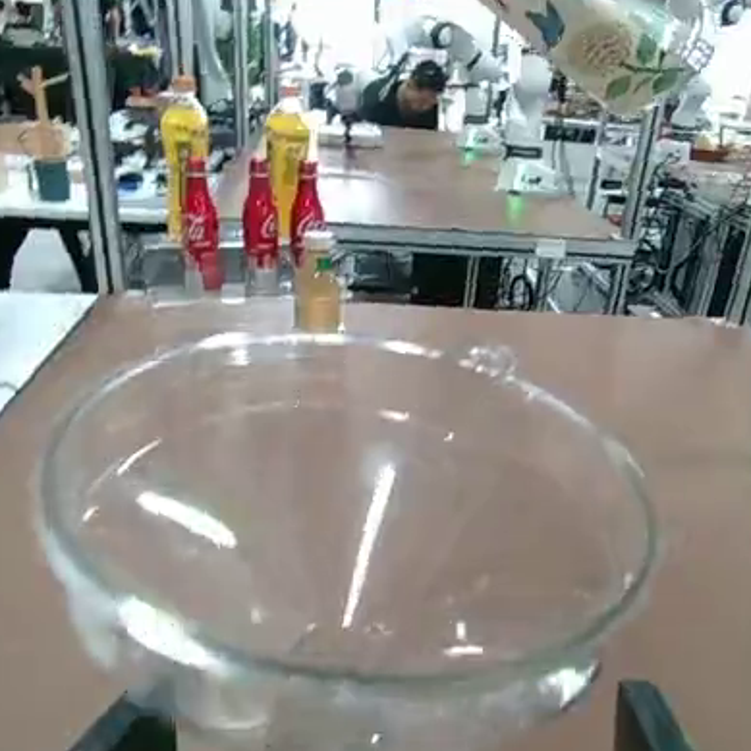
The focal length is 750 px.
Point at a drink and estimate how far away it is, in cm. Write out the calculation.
Location: (257, 205)
Opposite edges: (259, 159), (259, 294)
Size in pixels = 294 − 159 = 135 px
Physical size ≈ 19.2 cm
Distance = focal length × physical size ÷ size in pixels = 750 × 19.2 ÷ 135 = 106.7 cm
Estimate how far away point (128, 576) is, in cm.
13.9
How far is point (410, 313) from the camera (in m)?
1.353
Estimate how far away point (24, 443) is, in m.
0.856
